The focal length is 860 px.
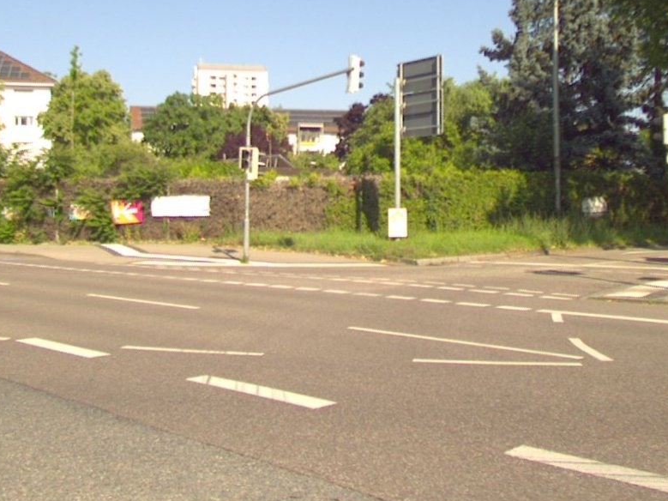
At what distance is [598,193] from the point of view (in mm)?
36977

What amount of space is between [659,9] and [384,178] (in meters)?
11.3

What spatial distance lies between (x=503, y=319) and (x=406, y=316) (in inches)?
49.9

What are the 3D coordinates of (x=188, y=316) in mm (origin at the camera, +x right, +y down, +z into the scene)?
(-1985, 876, 11615)

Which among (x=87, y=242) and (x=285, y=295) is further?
(x=87, y=242)

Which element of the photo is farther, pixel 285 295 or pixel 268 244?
pixel 268 244

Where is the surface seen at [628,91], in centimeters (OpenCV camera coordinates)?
(1439, -761, 4223)

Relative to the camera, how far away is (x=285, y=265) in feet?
79.5

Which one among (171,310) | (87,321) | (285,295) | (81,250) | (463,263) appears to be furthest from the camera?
(81,250)

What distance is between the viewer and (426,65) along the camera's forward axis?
86.4ft

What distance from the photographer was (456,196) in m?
32.1

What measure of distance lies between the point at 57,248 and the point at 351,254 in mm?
12720

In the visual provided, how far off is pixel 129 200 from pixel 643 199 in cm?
2271

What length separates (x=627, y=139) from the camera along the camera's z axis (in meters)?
41.3

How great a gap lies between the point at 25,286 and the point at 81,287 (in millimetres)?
1203

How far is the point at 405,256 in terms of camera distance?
964 inches

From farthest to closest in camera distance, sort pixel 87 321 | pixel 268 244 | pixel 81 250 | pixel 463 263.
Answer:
pixel 81 250 → pixel 268 244 → pixel 463 263 → pixel 87 321

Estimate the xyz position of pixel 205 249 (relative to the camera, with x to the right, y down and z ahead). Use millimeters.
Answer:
(-4522, -42, 29905)

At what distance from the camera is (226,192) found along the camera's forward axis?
3088 cm

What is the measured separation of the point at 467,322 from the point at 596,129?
32210mm

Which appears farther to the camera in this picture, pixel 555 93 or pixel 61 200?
pixel 555 93

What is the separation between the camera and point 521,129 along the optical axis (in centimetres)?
3535

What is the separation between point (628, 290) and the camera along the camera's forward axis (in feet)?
53.7
